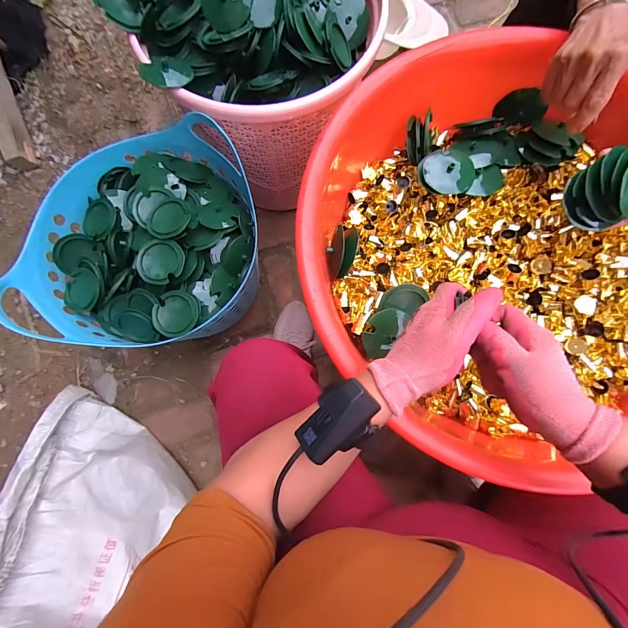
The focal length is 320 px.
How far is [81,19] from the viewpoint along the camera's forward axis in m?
0.94

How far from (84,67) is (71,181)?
625 millimetres

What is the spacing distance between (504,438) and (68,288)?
717 millimetres

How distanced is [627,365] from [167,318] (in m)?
0.67

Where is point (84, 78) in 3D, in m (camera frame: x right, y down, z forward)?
(-0.662, -0.677, 0.913)

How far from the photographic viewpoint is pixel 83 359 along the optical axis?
2.551 ft

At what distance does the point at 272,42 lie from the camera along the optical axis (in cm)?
49.9

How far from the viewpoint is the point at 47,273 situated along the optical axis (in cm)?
54.4

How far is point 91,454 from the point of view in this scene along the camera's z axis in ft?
2.24

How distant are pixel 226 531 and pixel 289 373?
5.89 inches

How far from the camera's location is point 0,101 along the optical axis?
83.4cm

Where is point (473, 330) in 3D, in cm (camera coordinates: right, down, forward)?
(13.5, 1.4, 27.0)

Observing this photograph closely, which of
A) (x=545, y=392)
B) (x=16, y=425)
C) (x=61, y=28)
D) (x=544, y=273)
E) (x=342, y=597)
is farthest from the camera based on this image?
(x=61, y=28)

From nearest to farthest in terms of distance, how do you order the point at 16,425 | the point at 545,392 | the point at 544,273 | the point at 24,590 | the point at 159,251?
1. the point at 545,392
2. the point at 544,273
3. the point at 159,251
4. the point at 24,590
5. the point at 16,425

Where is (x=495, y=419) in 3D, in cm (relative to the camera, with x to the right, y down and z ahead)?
(24.4, 14.2, 42.8)

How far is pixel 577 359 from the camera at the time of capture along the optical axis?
1.422 ft

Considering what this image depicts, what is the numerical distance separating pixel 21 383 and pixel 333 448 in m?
0.92

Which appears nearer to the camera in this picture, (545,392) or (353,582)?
(353,582)

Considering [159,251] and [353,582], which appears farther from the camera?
[159,251]

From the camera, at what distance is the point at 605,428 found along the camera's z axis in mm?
245

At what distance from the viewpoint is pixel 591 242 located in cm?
45.7

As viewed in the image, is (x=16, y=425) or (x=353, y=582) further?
(x=16, y=425)

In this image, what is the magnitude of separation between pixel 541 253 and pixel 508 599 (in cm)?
42.9
